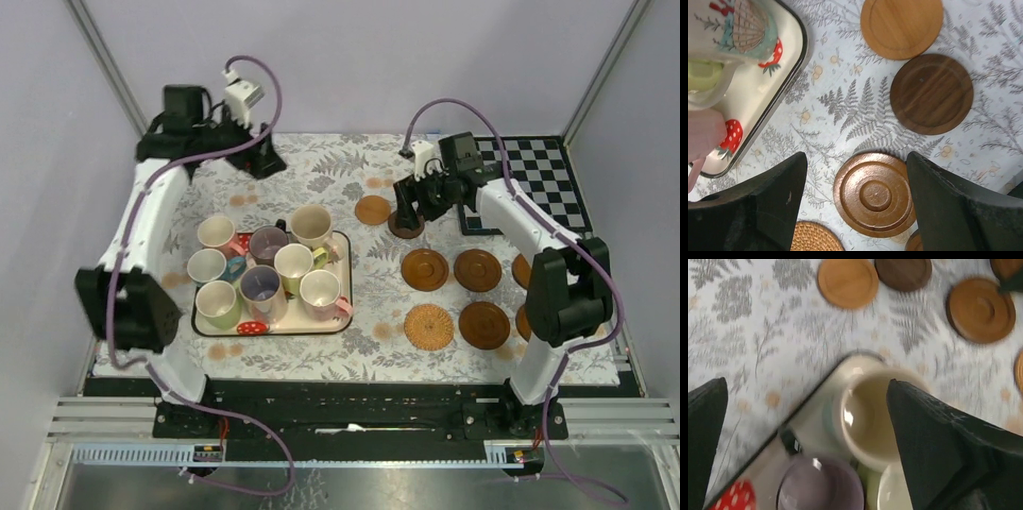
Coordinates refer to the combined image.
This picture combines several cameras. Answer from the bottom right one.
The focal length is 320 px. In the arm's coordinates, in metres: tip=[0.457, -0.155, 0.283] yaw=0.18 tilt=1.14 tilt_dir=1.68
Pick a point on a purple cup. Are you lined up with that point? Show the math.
Purple cup: pixel (820, 493)
Going straight down, the gripper lands at: (779, 418)
Offset right in the image ~ 0.040 m
Offset up in the image ~ -0.080 m
Image right, in the arm's axes = (cos(yaw), sin(yaw)) = (cos(0.18), sin(0.18)) = (0.984, 0.179)
Image up, in the arm's axes = (-sin(yaw), cos(yaw)) = (-0.179, 0.984)
Move = offset right * image right + offset up * image up = 0.040 * (0.984, 0.179) + (-0.080) * (-0.179, 0.984) = (0.054, -0.072) m
Goal = tip + move = (0.457, -0.155) + (0.054, -0.072) = (0.511, -0.227) m
Distance to move = sqrt(0.054**2 + (-0.072)**2) = 0.090 m
Lined up (within 0.02 m)? 0.090 >= 0.02, so no
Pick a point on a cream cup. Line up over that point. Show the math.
Cream cup: pixel (871, 415)
Going straight down, the gripper lands at: (779, 418)
Offset right in the image ~ 0.094 m
Offset up in the image ~ -0.001 m
Image right, in the arm's axes = (cos(yaw), sin(yaw)) = (cos(0.18), sin(0.18)) = (0.984, 0.179)
Image up, in the arm's axes = (-sin(yaw), cos(yaw)) = (-0.179, 0.984)
Move = offset right * image right + offset up * image up = 0.094 * (0.984, 0.179) + (-0.001) * (-0.179, 0.984) = (0.093, 0.016) m
Goal = tip + move = (0.457, -0.155) + (0.093, 0.016) = (0.550, -0.139) m
Distance to move = sqrt(0.093**2 + 0.016**2) = 0.094 m
Lined up already (within 0.02 m)? 0.094 >= 0.02, so no
